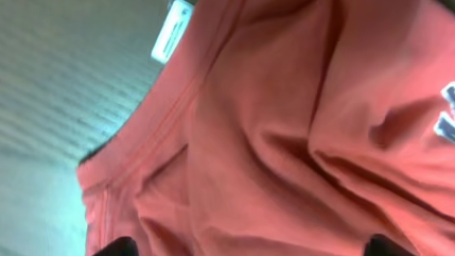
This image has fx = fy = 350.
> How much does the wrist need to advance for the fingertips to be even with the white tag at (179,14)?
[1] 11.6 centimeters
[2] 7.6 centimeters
1
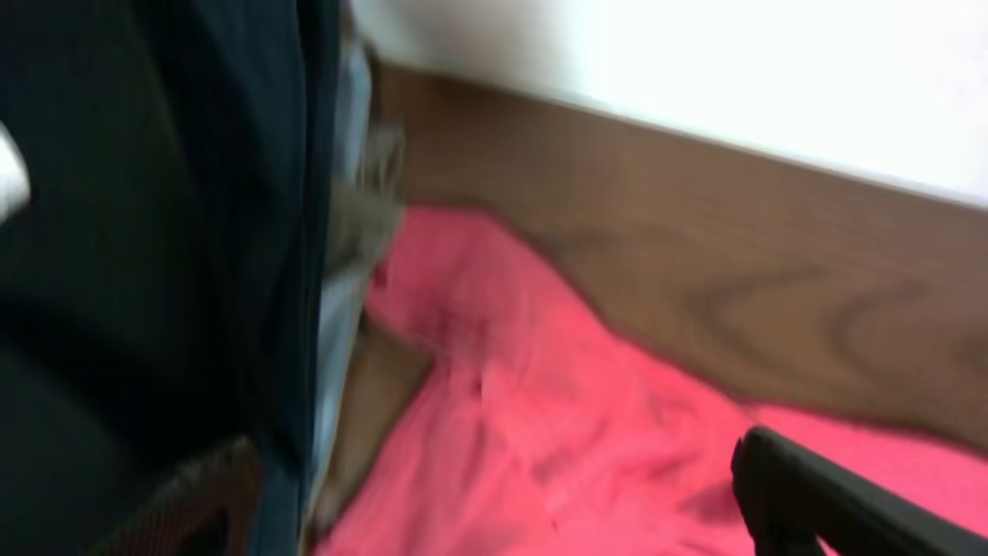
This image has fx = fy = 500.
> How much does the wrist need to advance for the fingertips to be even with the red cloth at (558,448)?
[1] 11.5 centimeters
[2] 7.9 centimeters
1
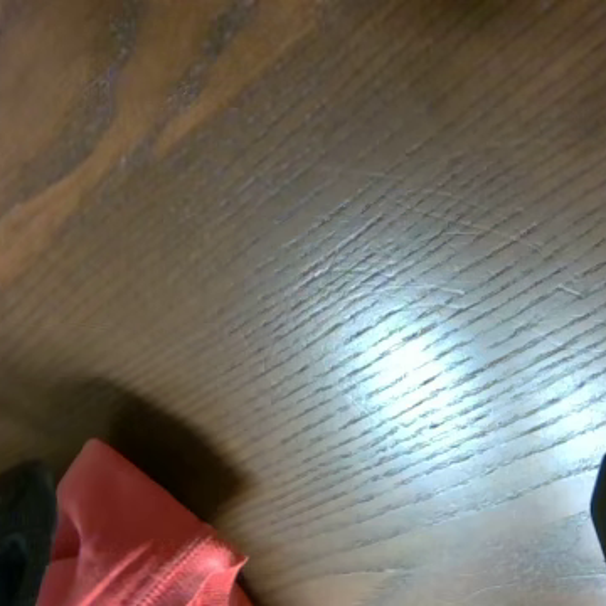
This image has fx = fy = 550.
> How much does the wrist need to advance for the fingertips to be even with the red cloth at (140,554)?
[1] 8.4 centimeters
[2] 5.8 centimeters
2
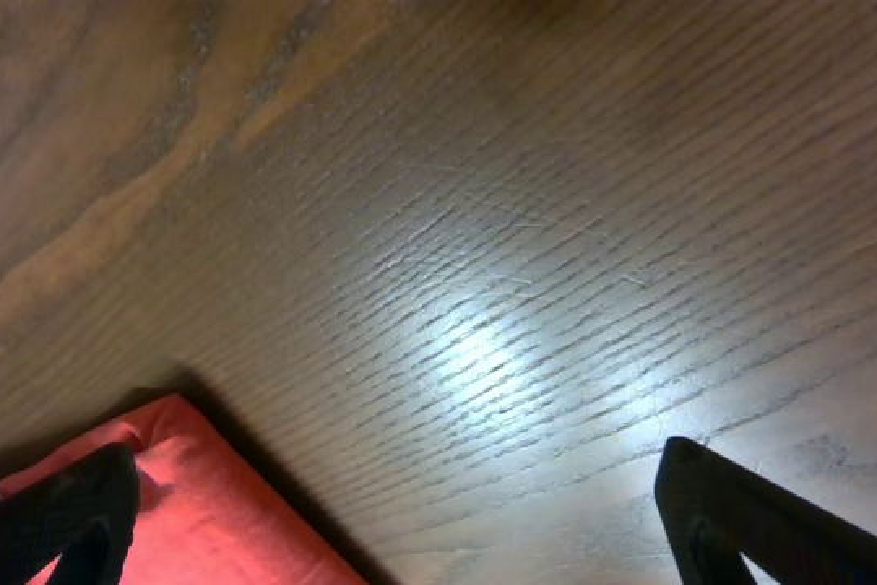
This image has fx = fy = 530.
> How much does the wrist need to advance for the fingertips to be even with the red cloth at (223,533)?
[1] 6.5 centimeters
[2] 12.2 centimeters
1
